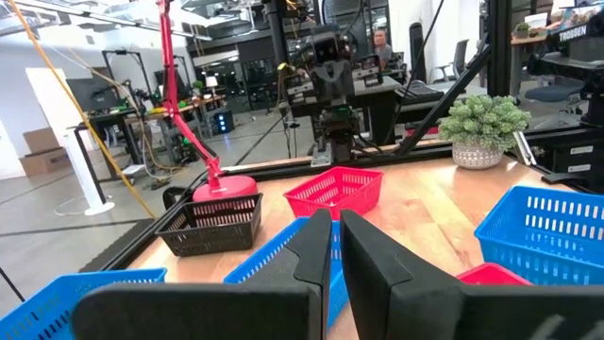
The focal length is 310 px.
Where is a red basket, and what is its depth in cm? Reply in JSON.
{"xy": [353, 197], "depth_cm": 48.5}
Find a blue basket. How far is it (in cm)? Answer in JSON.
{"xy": [540, 232], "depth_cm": 38.8}
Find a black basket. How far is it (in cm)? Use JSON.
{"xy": [198, 237], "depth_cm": 46.5}
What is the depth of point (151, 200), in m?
3.222
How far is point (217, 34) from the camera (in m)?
4.537
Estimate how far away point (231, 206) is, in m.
0.554
